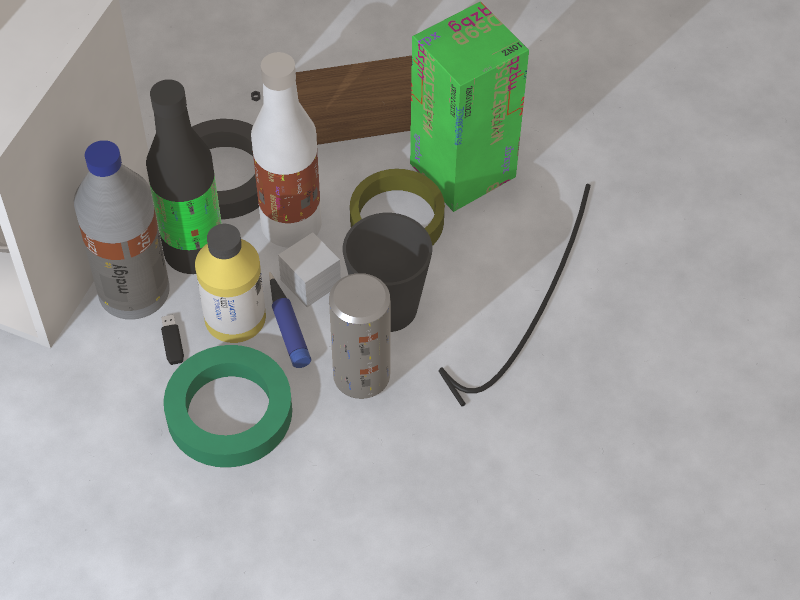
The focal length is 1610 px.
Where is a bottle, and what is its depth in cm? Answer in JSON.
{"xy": [285, 157], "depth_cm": 146.7}
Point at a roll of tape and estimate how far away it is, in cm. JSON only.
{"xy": [241, 442], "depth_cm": 143.3}
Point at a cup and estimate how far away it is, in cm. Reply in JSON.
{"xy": [391, 260], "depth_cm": 153.1}
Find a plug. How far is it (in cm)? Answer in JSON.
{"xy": [172, 340], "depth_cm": 151.2}
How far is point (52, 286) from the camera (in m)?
1.474
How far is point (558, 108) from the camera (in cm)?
168.5
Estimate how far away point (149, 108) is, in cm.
168.2
